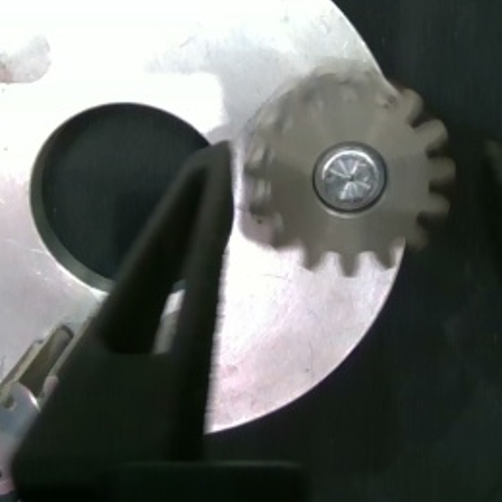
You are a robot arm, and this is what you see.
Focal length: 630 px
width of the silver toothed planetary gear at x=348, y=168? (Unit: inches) 1.5 inches.
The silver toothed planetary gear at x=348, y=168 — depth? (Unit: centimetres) 11.9 centimetres.
